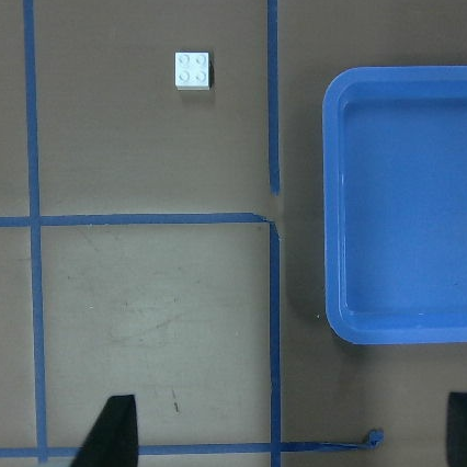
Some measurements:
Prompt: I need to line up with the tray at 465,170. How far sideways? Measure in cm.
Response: Just about 20.2cm right.

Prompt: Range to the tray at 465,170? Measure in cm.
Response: The camera is 51.9cm from the tray at 465,170.

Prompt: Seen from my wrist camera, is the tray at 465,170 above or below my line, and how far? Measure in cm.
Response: I'd say 6.6cm up.

